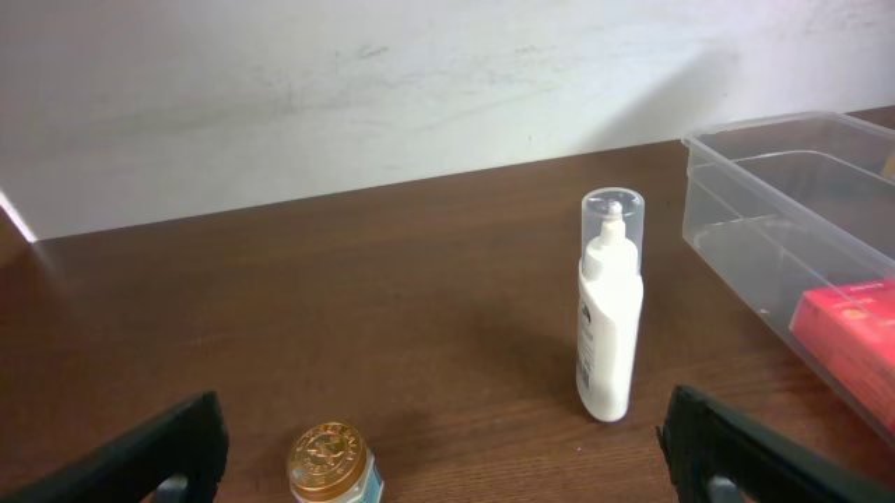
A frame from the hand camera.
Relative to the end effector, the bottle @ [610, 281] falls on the right.
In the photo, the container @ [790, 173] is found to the right of the gripper.
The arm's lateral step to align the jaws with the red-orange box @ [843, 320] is twenty-two centimetres to the right.
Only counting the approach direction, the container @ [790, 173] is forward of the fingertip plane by thirty-two centimetres.
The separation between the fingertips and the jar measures fifteen centimetres.
